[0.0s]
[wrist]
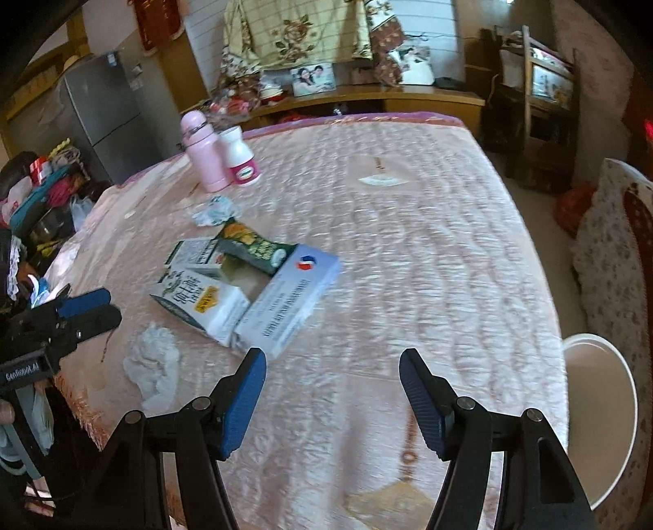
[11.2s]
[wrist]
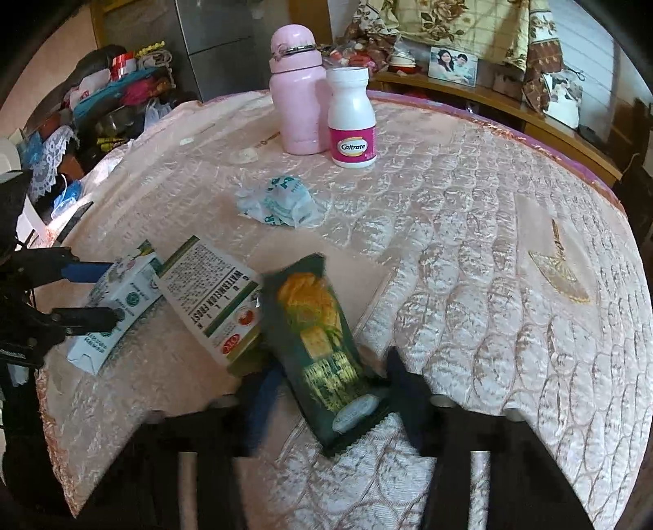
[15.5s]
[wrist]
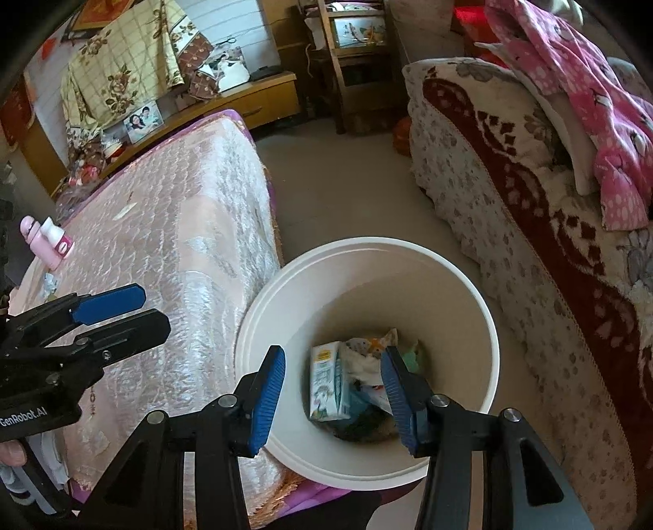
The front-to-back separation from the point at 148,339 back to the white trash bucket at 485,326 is 0.112 m.
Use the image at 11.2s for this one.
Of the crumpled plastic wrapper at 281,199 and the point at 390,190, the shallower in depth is the crumpled plastic wrapper at 281,199.
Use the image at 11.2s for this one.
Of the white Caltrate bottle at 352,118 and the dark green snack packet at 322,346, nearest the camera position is the dark green snack packet.
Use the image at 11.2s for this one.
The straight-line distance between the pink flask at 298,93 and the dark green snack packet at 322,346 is 0.255 m.
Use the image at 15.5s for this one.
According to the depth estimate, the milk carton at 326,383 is 0.367 m from the camera.
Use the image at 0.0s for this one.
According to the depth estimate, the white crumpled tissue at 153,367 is 0.199 m from the camera.
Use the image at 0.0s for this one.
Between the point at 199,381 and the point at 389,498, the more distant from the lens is the point at 199,381.
